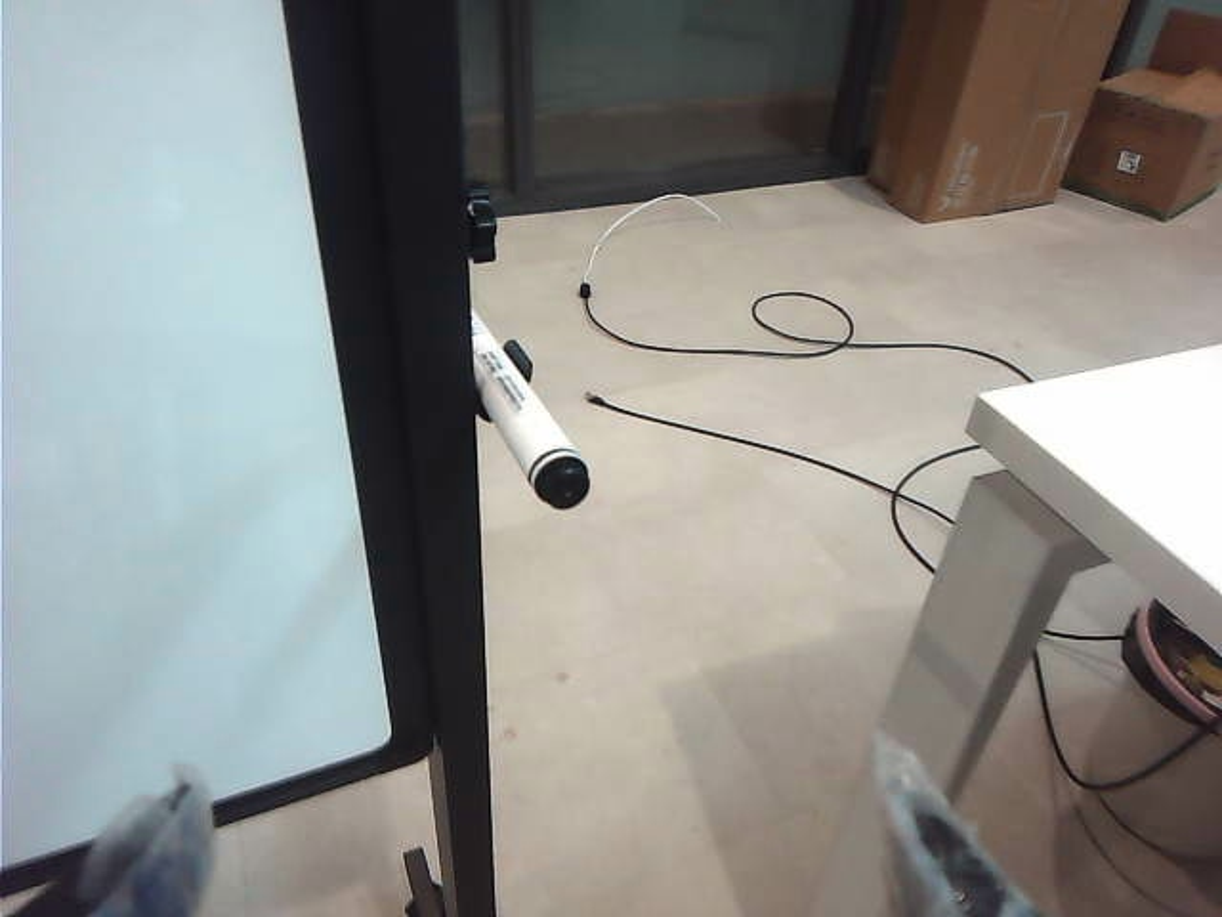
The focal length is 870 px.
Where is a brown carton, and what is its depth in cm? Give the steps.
Position in the image: (995, 77)
Endpoints: (892, 80), (1078, 123)
Size in the image = √((1078 - 892)² + (123 - 80)²) = 191 px
Physical size ≈ 52.8 cm
Distance = focal length × physical size / size in the image = 870 × 52.8 / 191 = 240.5 cm
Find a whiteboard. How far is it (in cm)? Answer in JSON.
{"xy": [188, 610], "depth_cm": 27.3}
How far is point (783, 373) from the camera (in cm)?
186.1
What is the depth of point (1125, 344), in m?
2.047
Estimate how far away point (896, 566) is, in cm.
141.1
